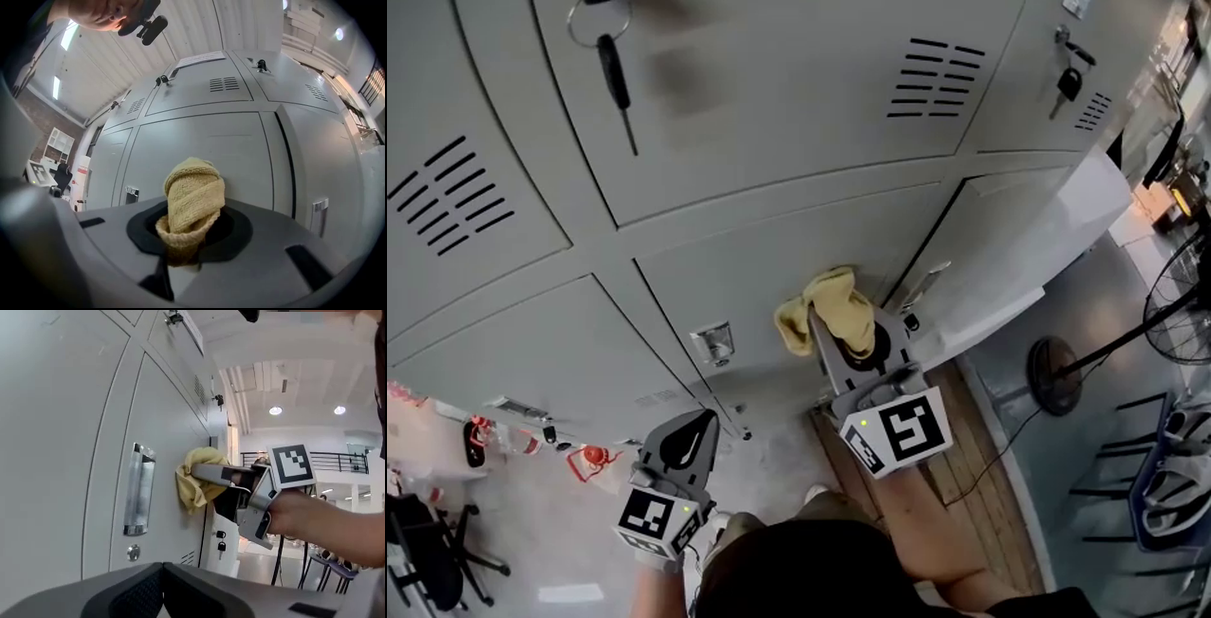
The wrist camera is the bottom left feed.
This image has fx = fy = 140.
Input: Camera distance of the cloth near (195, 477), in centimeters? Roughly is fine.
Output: 26 cm
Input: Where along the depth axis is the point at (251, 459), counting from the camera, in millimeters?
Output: 6022 mm
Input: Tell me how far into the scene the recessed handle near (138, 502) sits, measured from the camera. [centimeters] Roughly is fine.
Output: 15 cm
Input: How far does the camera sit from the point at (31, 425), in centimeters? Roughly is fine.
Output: 6 cm
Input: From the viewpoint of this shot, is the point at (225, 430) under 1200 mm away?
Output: yes
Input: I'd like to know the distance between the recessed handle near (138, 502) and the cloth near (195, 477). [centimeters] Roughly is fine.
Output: 12 cm
